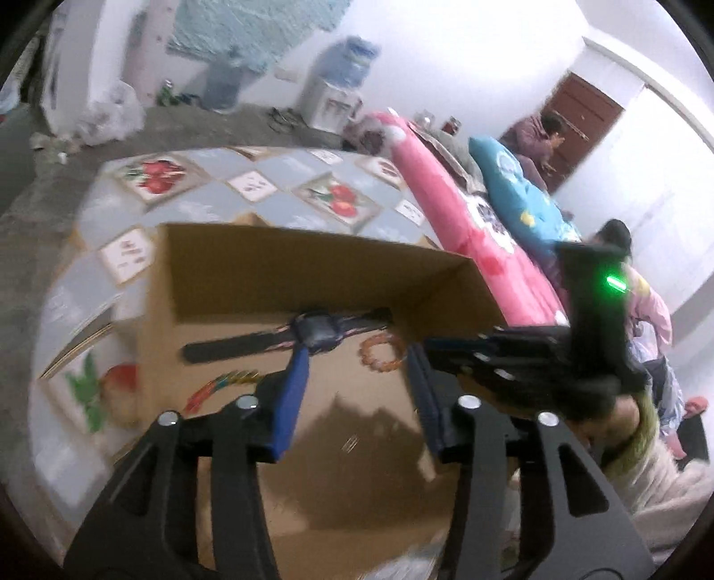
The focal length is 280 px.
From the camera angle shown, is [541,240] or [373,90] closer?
[541,240]

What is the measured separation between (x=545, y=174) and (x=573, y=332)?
1938 mm

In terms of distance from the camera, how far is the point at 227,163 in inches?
14.42

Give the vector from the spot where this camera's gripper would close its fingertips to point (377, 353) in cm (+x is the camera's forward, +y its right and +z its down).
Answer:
(16.7, 2.1, 4.2)

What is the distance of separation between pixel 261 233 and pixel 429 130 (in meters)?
0.795

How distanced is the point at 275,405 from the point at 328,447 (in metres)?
0.169

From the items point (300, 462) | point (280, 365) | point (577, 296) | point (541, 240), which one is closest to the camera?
point (577, 296)

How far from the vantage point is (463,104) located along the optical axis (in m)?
1.960

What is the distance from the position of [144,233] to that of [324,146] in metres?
1.633

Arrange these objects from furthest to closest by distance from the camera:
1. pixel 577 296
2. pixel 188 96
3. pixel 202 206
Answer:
pixel 188 96 → pixel 202 206 → pixel 577 296

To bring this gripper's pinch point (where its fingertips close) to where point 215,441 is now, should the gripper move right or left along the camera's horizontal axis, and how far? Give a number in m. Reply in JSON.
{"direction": "left", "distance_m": 0.040}

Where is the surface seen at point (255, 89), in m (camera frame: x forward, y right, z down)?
(1.470, -0.728, -1.371)

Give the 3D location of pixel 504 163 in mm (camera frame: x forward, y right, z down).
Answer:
(712, 459, -380)

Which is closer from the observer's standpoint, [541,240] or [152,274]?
[152,274]

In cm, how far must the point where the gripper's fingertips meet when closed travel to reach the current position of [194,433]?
8.4

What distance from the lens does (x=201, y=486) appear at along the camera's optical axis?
0.140m

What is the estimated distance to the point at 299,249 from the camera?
20.5 cm

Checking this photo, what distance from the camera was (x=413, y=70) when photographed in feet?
5.182

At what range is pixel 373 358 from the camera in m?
0.291

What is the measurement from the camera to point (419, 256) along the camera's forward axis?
0.260 m

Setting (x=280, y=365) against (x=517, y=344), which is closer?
(x=517, y=344)

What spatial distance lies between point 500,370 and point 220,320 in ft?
0.773

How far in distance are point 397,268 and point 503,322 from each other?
0.124 meters

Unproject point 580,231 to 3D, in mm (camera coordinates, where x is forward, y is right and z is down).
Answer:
(1981, 2154, -512)

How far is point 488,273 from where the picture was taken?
19.11 inches

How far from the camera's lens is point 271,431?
0.069 metres

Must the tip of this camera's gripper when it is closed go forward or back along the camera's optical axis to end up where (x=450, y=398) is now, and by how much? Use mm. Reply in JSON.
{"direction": "back", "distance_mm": 47}
